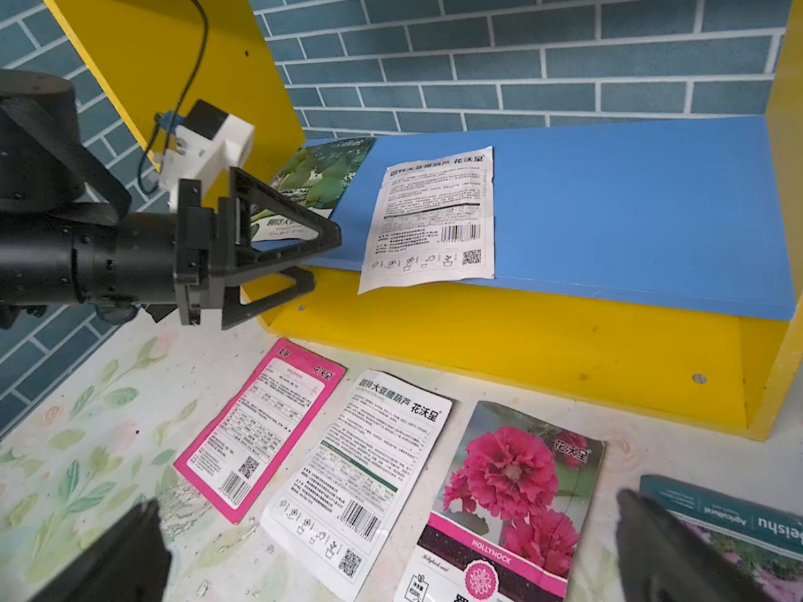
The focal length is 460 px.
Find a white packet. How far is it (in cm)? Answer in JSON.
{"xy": [333, 512], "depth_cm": 40.8}
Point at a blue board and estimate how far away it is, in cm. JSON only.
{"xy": [637, 211], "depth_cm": 35.6}
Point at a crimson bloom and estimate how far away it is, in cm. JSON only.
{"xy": [542, 540], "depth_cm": 34.9}
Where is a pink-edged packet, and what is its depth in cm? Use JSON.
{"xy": [233, 457], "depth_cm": 48.0}
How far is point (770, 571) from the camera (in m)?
0.30
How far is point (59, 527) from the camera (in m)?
0.49
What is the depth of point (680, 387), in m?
0.39
